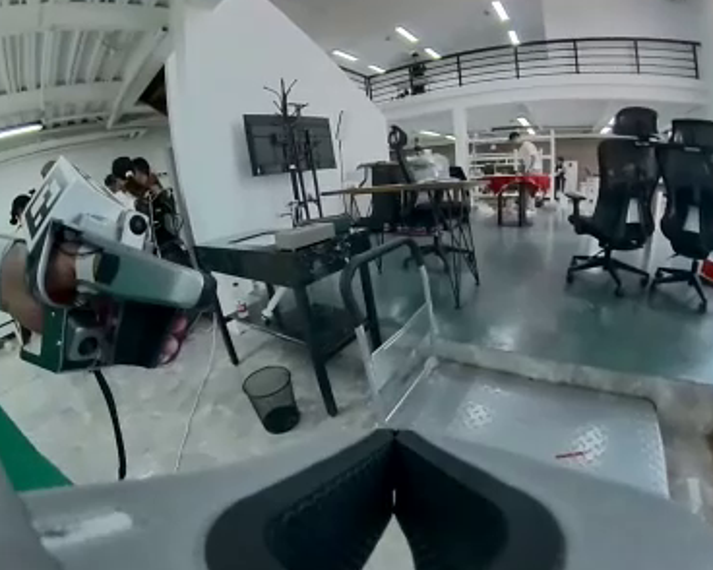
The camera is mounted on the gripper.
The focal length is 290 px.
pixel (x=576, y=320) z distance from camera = 132 cm
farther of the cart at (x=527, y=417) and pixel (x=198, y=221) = Pixel (x=198, y=221)
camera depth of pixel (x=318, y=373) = 134 cm
